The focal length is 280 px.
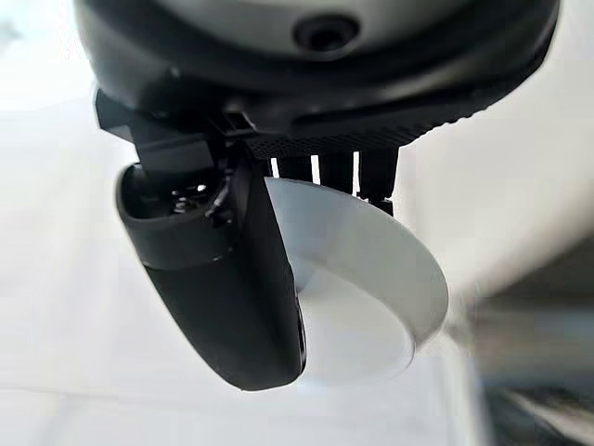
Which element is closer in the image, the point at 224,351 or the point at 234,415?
the point at 224,351

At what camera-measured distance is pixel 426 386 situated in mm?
412

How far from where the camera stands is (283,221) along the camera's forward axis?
106mm

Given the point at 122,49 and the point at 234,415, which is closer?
the point at 122,49

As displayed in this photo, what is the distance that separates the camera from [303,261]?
0.101m

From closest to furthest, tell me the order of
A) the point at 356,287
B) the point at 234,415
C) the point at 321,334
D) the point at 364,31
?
the point at 364,31 → the point at 356,287 → the point at 321,334 → the point at 234,415

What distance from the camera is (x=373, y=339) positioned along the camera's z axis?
12.4cm

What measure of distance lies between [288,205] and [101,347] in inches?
26.11

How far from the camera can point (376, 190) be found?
0.149 meters

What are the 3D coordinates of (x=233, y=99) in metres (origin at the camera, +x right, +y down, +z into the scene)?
(-0.011, -0.023, 0.049)

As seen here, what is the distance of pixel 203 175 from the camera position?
0.058 meters

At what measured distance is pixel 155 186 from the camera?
0.197 feet

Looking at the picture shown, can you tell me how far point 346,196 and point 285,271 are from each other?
0.050m

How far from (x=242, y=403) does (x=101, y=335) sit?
344mm

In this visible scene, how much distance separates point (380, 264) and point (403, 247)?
1.5 cm

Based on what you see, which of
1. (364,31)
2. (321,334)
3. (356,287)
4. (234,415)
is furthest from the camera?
(234,415)

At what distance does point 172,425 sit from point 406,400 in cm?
39.7

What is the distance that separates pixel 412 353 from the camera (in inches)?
5.05

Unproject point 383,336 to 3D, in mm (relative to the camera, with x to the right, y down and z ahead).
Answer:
(37, 44, 121)

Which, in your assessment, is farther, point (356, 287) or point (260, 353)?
point (356, 287)

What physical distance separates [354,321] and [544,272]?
0.613 ft

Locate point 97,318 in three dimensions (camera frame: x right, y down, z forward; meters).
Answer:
(-0.429, 0.183, 0.607)

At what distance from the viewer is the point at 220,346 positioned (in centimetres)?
7.5
